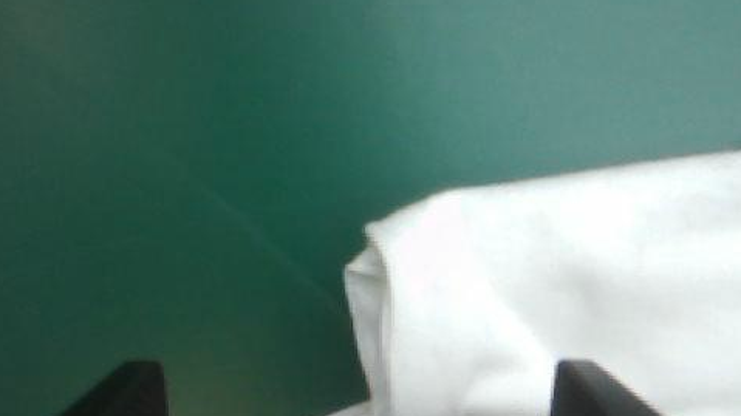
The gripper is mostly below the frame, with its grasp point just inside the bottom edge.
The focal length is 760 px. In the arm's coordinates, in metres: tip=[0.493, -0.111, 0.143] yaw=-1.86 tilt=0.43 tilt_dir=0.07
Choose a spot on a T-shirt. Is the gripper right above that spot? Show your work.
T-shirt: pixel (641, 269)
Spot straight below the gripper: (405, 353)
Gap right in the picture ≈ 0.053 m
Gap up in the picture ≈ 0.020 m
Picture right, in the arm's axes = (cos(yaw), sin(yaw)) = (cos(-1.86), sin(-1.86)) = (-0.285, -0.958)
Picture up, in the arm's axes = (-sin(yaw), cos(yaw)) = (0.958, -0.285)
Move = gap right × picture right + gap up × picture up = 0.053 × (-0.285, -0.958) + 0.020 × (0.958, -0.285) = (0.004, -0.056) m
Target = tip + move = (0.493, -0.111) + (0.004, -0.056) = (0.497, -0.167) m
Distance to move = √(0.004² + (-0.056)²) = 0.056 m
Lined up (within 0.02 m)? 0.056 ≥ 0.02, so no
